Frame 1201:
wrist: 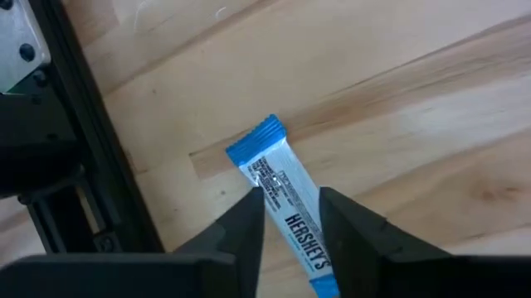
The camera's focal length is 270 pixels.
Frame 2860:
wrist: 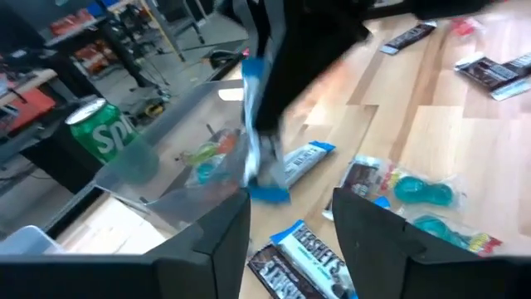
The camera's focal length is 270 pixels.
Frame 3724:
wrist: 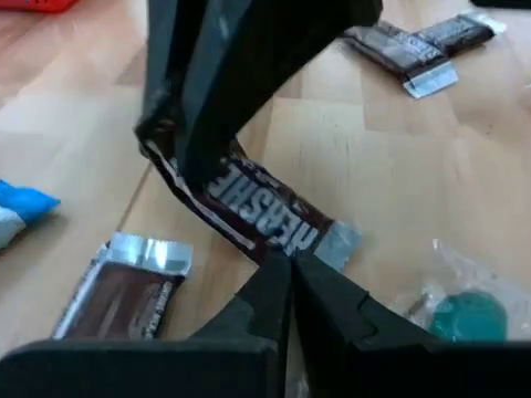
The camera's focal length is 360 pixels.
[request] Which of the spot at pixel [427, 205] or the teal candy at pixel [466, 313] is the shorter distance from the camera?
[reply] Pretty sure it's the teal candy at pixel [466, 313].
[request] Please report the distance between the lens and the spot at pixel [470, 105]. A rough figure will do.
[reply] I'd estimate 18 cm.
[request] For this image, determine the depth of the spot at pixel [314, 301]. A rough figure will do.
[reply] About 8 cm from the camera.
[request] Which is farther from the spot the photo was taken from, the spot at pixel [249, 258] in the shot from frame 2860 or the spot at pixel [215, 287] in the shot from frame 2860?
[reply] The spot at pixel [249, 258] in the shot from frame 2860 is more distant.
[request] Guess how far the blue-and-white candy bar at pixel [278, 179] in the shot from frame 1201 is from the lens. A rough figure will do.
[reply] 14 cm.
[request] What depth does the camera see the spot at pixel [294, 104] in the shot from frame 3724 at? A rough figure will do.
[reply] Roughly 18 cm from the viewpoint.
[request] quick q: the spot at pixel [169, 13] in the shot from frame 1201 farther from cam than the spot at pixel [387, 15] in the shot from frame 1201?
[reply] Yes
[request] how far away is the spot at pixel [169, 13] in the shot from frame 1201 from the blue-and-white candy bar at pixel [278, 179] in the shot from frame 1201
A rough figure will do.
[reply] roughly 11 cm
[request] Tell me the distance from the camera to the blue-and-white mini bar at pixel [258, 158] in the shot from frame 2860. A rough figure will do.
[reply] I'd estimate 16 cm.
